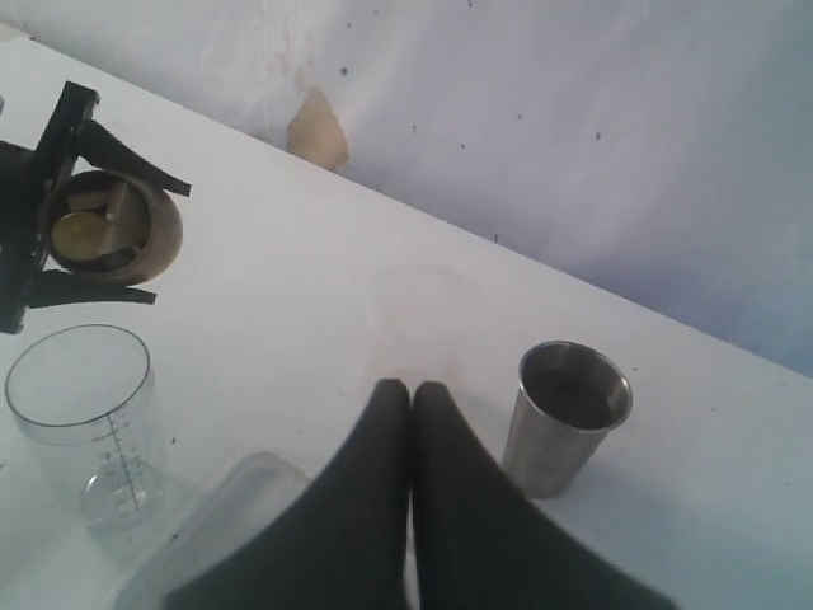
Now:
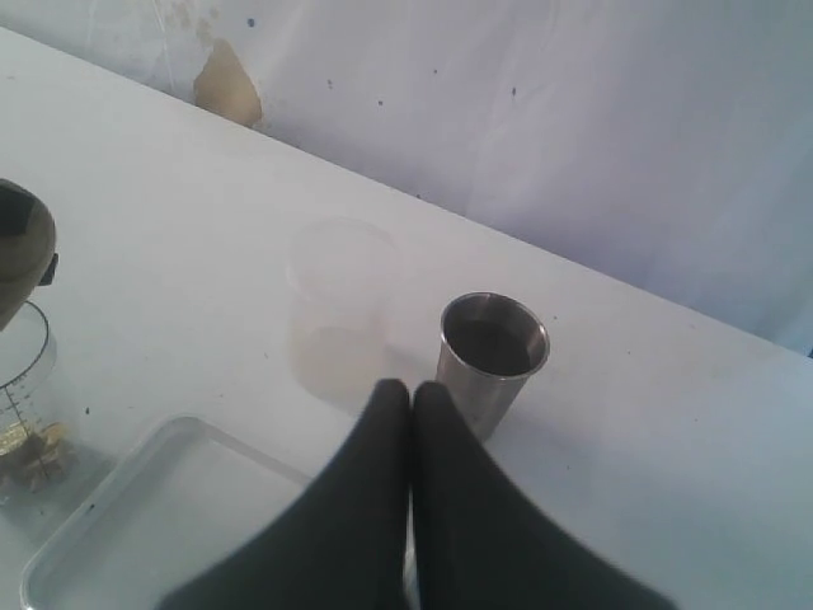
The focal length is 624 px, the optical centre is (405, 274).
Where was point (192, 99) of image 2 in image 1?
[283, 143]
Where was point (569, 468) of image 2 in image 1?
[652, 531]
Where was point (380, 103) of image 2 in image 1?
[462, 147]
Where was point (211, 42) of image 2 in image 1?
[306, 89]
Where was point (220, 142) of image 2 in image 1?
[306, 184]
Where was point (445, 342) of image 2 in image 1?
[523, 390]
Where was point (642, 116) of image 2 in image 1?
[734, 163]
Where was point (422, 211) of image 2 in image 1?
[500, 254]
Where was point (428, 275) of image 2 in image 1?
[505, 319]
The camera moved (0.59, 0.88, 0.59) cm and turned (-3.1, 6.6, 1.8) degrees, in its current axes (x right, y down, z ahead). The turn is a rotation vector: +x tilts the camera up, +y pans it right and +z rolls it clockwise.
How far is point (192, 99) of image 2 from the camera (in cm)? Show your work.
Same point in image 1: (283, 143)
Lens distortion: small
Corrected for the turn = (283, 143) rotated by (3.1, -6.6, -1.8) degrees = (199, 108)
Shift in y = 108 - 99 = 9 px, too small to triangulate
Depth ≈ 94.1 cm
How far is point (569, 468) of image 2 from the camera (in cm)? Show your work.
Same point in image 1: (652, 531)
Lens distortion: small
Corrected for the turn = (652, 531) rotated by (3.1, -6.6, -1.8) degrees = (575, 477)
Shift in y = 477 - 468 = 9 px, too small to triangulate
Depth ≈ 56.6 cm
